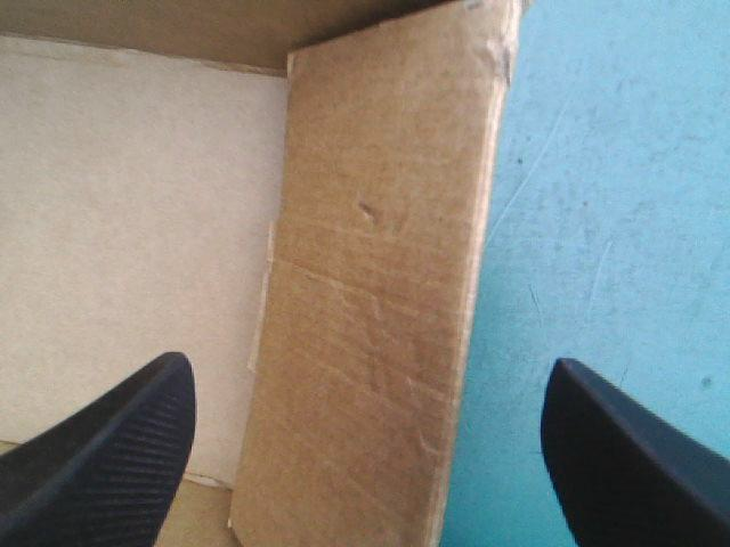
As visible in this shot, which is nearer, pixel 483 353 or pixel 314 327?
pixel 314 327

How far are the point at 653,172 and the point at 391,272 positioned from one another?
139 millimetres

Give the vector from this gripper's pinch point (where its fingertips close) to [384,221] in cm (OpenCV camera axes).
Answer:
(0.5, -3.9, 3.3)

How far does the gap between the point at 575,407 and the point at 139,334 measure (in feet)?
0.654

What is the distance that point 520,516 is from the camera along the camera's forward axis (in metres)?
0.241

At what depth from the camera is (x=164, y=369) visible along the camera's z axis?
0.351ft

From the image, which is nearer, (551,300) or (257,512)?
(257,512)

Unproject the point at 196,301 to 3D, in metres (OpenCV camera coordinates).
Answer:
(-0.073, 0.024, 0.247)

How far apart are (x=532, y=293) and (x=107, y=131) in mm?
193

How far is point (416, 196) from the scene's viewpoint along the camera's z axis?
5.71 inches

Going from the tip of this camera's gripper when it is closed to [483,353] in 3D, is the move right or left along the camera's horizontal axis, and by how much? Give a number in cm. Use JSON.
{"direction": "right", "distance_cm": 4.9}

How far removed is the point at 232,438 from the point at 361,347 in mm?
118

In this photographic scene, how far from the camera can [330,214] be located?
17.8 cm

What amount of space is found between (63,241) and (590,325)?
22.9 cm

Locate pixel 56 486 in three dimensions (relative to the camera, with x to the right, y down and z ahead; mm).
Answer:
(-38, 30, 71)

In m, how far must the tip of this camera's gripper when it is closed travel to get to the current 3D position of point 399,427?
0.029

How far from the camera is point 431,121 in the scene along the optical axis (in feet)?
0.466

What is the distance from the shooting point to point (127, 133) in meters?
0.244

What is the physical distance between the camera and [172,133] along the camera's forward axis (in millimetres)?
242

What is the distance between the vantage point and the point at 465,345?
0.133 m

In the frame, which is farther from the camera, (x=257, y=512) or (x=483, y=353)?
(x=483, y=353)

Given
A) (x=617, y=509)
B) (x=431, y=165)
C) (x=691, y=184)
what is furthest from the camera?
(x=691, y=184)

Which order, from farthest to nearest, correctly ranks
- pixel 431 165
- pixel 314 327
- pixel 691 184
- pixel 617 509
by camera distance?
pixel 691 184 > pixel 314 327 > pixel 431 165 > pixel 617 509

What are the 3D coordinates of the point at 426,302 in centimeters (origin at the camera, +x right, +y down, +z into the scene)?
(1.6, 1.4, 14.1)

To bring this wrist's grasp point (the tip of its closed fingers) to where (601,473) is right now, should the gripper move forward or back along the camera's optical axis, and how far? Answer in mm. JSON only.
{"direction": "back", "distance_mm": 26}

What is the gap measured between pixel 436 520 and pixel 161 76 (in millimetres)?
202

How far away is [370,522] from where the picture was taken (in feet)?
0.499
